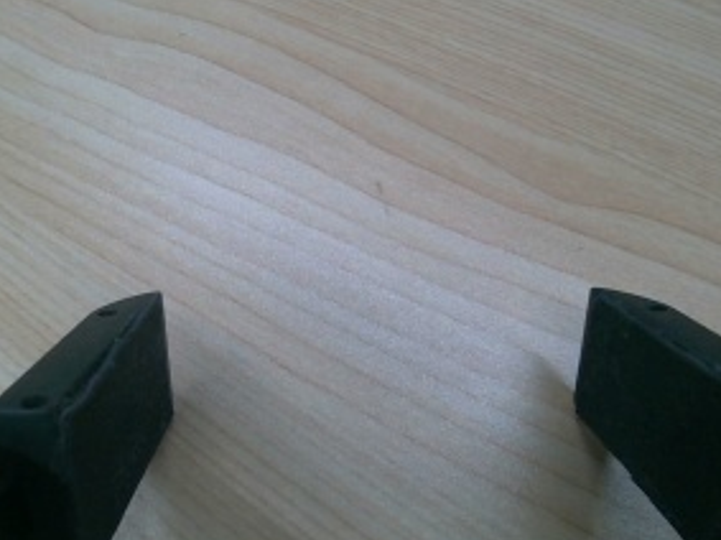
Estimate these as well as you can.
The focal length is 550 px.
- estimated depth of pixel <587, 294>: 12 cm
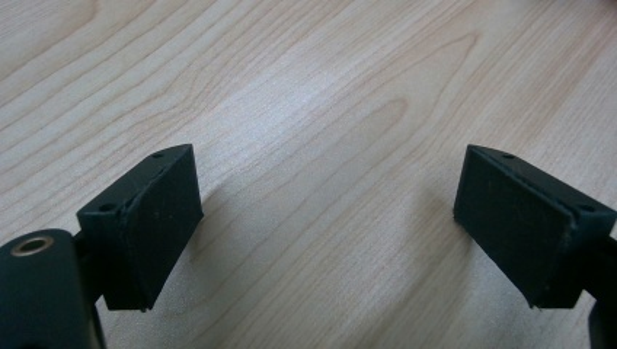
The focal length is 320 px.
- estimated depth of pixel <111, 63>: 12 cm
